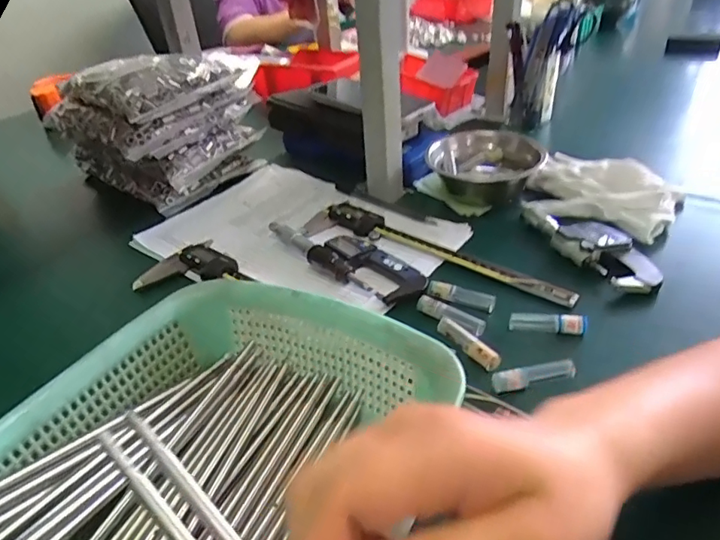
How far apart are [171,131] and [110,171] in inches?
5.27

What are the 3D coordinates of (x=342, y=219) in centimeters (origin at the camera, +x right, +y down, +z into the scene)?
(-1.8, -5.3, 55.9)

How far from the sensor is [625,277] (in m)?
0.44

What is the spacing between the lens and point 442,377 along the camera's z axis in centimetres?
30.6

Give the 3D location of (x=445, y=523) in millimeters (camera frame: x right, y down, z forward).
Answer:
(25, 75, 158)

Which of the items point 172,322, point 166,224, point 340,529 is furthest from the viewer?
point 166,224

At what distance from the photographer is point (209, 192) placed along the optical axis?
2.103 ft

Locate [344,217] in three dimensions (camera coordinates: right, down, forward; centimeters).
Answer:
(-1.6, -5.5, 55.9)

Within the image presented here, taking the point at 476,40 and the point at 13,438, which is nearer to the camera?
the point at 13,438

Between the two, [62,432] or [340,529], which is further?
[62,432]

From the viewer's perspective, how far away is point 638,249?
479mm

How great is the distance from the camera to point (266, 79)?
0.82 m

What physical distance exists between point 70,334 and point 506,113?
0.67m

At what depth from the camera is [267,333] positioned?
379mm

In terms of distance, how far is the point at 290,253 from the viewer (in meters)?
0.52

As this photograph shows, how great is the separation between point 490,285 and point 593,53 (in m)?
0.71

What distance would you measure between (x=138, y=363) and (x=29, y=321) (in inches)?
17.60

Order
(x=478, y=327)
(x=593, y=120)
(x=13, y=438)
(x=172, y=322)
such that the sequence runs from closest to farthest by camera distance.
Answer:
(x=13, y=438) → (x=172, y=322) → (x=478, y=327) → (x=593, y=120)

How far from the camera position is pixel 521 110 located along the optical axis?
75.4cm

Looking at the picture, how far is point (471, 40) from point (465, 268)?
868mm

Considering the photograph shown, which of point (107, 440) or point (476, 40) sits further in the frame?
point (476, 40)

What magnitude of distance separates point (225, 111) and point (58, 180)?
55.8 cm

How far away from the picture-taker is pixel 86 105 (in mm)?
618
